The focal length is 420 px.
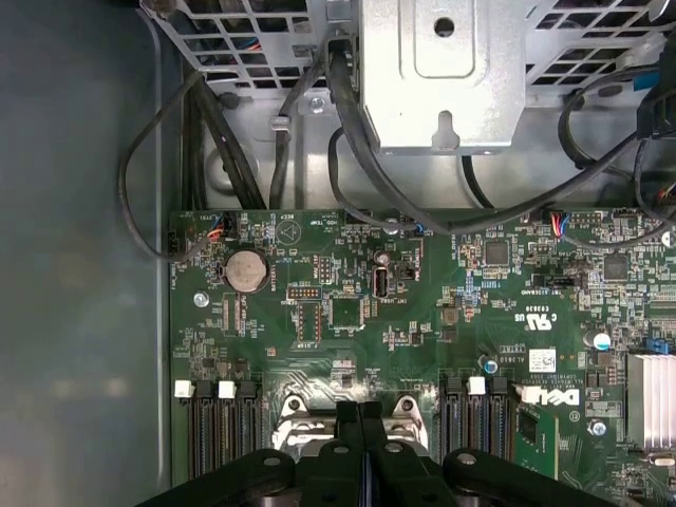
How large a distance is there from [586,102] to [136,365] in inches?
10.13

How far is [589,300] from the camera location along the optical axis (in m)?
0.204

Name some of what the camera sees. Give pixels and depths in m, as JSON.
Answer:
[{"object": "green motherboard", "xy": [317, 285], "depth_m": 0.207}]

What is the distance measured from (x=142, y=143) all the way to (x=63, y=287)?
0.079 metres

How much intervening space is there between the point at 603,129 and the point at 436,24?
0.143 metres

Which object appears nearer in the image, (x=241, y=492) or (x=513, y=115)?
(x=241, y=492)

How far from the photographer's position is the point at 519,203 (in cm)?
21.8

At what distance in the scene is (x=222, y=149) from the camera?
216mm

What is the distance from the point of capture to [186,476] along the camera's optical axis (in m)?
0.208

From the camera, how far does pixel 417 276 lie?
0.676 feet

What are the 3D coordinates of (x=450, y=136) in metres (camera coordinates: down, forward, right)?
(-0.037, 0.127, 0.035)

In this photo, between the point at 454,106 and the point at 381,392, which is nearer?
the point at 454,106

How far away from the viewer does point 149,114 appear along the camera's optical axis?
194mm

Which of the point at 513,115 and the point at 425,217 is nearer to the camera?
the point at 513,115

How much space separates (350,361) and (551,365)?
99mm

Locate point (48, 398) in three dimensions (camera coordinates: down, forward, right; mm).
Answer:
(43, 128, -89)

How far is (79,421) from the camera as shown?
0.470 feet

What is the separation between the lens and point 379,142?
0.411 feet
